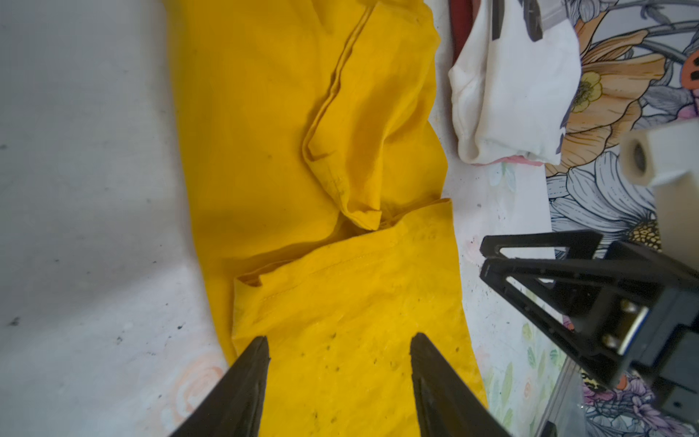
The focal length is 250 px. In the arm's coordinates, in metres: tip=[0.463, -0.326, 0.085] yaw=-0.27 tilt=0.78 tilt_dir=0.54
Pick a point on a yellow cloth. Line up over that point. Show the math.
Yellow cloth: pixel (304, 87)
Going straight down, the gripper lands at: (287, 314)
Error right in the image ≈ 0.005 m
Error up in the image ≈ 0.119 m
Image right, in the arm's axes = (cos(yaw), sin(yaw)) = (cos(-0.27), sin(-0.27)) = (0.964, -0.267)
Image up, in the arm's axes = (-sin(yaw), cos(yaw)) = (0.267, 0.964)
Move = error right × image right + error up × image up = 0.005 × (0.964, -0.267) + 0.119 × (0.267, 0.964) = (0.037, 0.113) m
New position = tip + move = (0.463, -0.326) + (0.037, 0.113) = (0.500, -0.213) m
Length of the move = √(0.037² + 0.113²) = 0.119 m
Already lined up (within 0.02 m)? 0.119 ≥ 0.02, so no
